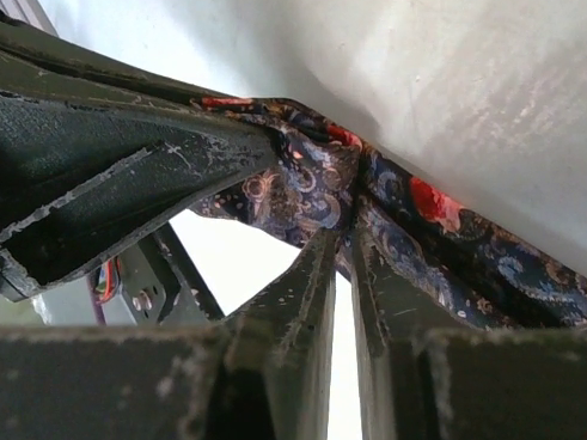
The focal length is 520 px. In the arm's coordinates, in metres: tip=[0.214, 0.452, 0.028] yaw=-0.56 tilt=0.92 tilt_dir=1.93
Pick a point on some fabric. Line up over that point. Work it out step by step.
Fabric: pixel (334, 185)
Where the gripper would land: (369, 222)
Gap right in the image ≈ -0.010 m
Gap up in the image ≈ 0.012 m
Image right, in the arm's axes = (cos(yaw), sin(yaw)) = (cos(-0.56), sin(-0.56)) = (0.847, -0.531)
Image up, in the arm's axes = (-sin(yaw), cos(yaw)) = (0.531, 0.847)
Move = gap right · image right + gap up · image up = -0.010 · (0.847, -0.531) + 0.012 · (0.531, 0.847) = (-0.002, 0.015) m
Target = tip + move = (0.214, 0.452) + (-0.002, 0.015) = (0.212, 0.467) m
Length of the move = √((-0.002)² + 0.015²) = 0.015 m
Lined up before moving (within 0.02 m)? 0.015 < 0.02, so yes
